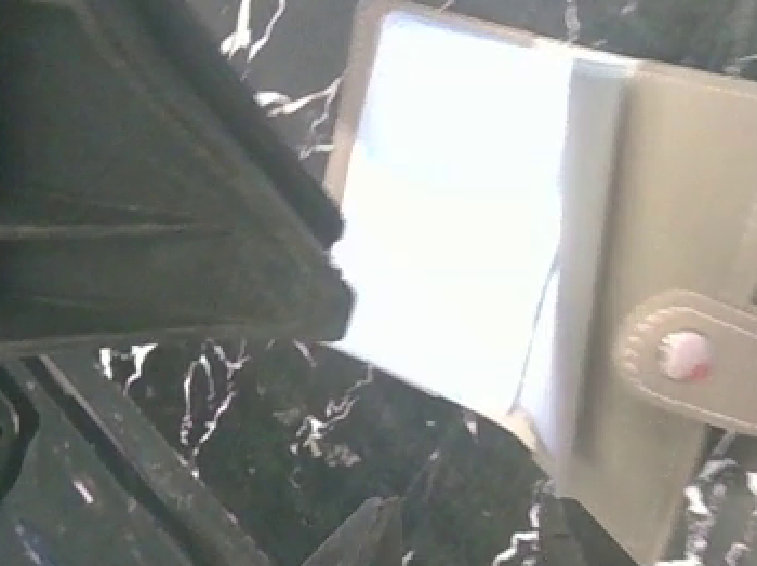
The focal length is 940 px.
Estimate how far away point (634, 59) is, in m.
0.235
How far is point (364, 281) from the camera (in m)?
0.284
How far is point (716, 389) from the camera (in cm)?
22.1
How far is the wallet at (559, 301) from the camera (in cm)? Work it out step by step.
Real size: about 10.5 cm
Opposite edges: (527, 445), (614, 58)
Apparent size = sqrt((614 - 527)^2 + (445 - 58)^2) = 397 px
Depth = focal length * real size / apparent size = 940 * 10.5 / 397 = 24.9 cm
